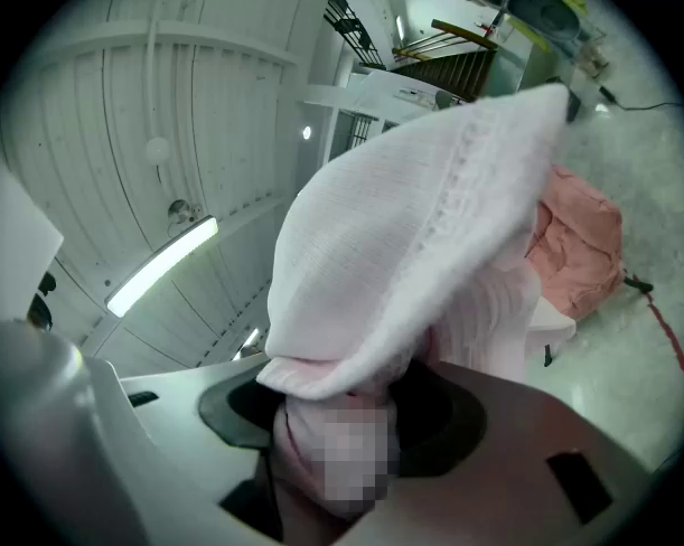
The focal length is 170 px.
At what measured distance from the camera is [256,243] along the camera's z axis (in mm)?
2636

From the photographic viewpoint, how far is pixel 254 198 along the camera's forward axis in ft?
7.000

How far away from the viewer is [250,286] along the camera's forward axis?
9.651 ft

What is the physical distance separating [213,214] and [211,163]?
558 mm

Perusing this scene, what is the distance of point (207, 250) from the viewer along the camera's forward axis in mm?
1576

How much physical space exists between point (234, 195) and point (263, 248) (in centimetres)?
125.2

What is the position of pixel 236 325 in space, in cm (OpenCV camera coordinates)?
(-203.3, 100.8, 289.5)

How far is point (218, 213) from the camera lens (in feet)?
5.467

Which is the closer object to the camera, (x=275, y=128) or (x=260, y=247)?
(x=275, y=128)

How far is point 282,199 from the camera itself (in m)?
2.565

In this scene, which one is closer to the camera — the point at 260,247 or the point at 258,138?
the point at 258,138

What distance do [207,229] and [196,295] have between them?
3.492ft

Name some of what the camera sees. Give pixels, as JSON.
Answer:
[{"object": "seat", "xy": [581, 247]}, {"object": "cloth", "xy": [414, 247]}]

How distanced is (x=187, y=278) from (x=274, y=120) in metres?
2.240

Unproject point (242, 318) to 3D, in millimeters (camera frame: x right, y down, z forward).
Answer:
(-1969, 898, 3011)

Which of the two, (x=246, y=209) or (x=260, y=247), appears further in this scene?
(x=260, y=247)

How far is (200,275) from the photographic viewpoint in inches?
68.94

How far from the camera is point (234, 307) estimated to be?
8.813 feet
